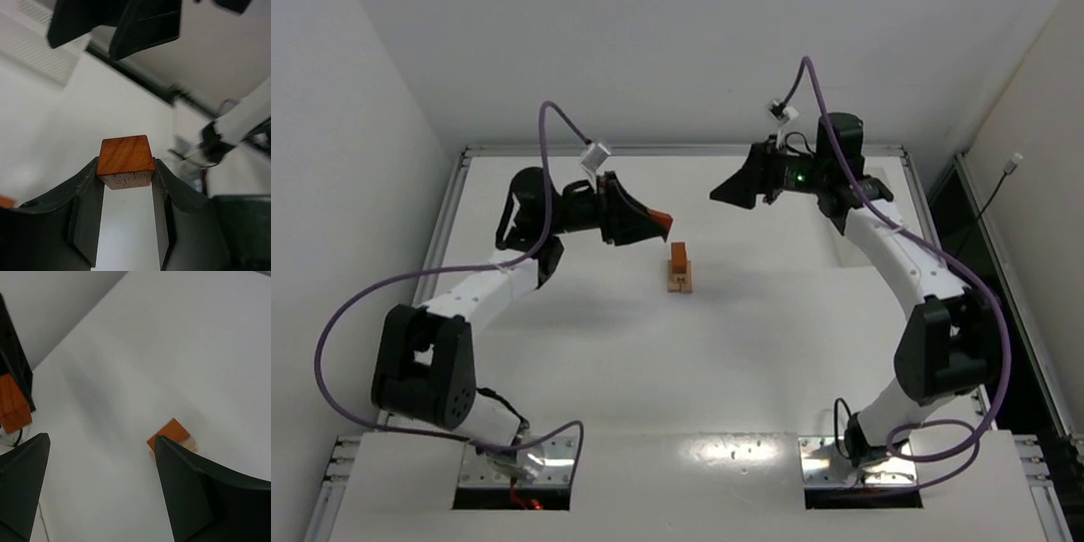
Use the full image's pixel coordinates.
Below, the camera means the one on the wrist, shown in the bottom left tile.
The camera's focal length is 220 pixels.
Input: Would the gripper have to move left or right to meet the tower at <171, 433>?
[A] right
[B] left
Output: A
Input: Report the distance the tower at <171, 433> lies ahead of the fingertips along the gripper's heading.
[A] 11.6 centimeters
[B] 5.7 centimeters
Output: A
